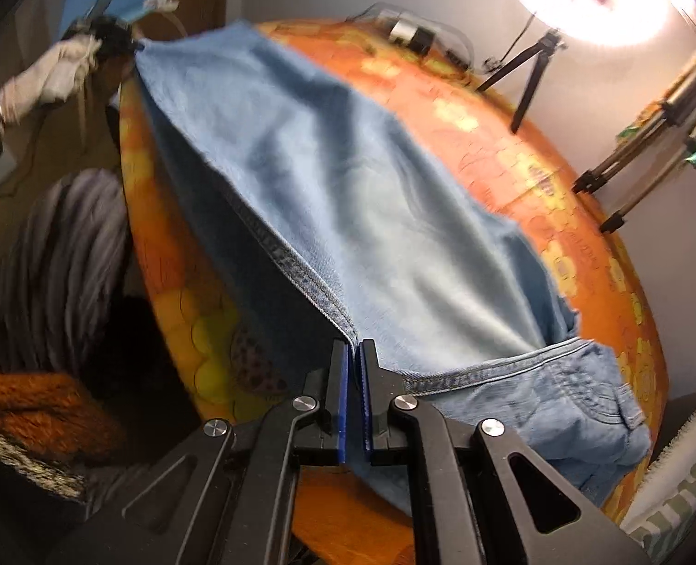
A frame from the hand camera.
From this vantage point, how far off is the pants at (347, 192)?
About 0.202 m

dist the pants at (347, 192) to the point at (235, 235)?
About 0.085 m

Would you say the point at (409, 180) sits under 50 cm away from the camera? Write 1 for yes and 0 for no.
1

